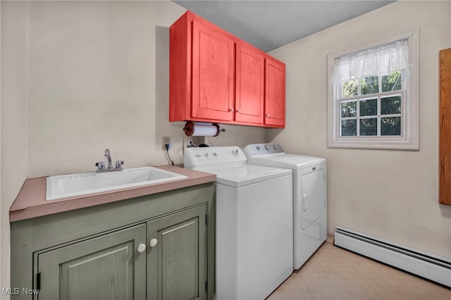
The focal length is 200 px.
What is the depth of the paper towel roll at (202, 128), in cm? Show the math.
Endpoints: (183, 129), (221, 129)
Real span ≈ 37.9 cm
Span in pixels = 221 − 183 = 38 px
Depth = focal length × real span / span in pixels = 200 × 37.9 / 38 = 199.5 cm
